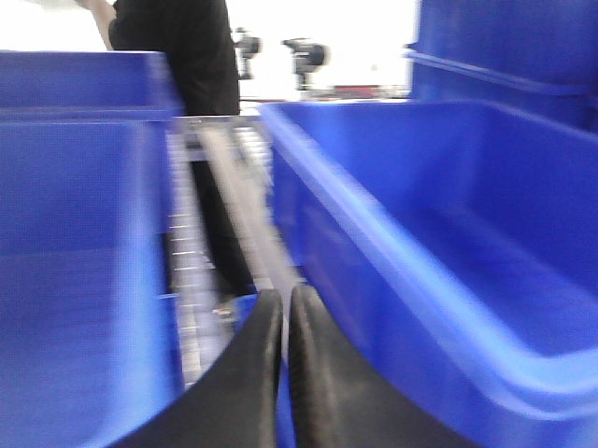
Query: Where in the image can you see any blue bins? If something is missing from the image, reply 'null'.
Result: (448, 233)
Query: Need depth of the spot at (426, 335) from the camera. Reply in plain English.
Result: The spot at (426, 335) sits about 26.1 cm away.
